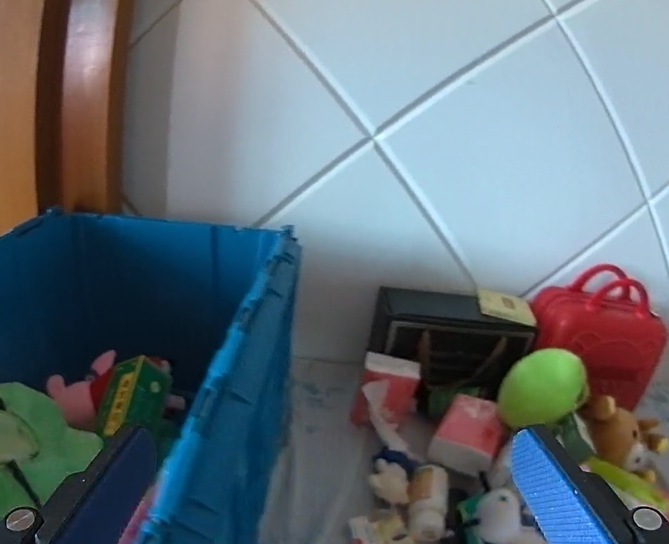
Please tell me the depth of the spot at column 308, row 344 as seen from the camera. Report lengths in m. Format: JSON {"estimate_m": 0.842}
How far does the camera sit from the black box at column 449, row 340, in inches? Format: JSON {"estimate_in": 26.9}
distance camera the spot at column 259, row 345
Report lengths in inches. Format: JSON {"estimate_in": 13.4}
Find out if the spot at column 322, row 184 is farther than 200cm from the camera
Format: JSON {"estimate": false}
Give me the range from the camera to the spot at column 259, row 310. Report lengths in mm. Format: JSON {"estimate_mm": 379}
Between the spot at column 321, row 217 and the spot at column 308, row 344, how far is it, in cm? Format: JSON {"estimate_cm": 25.5}
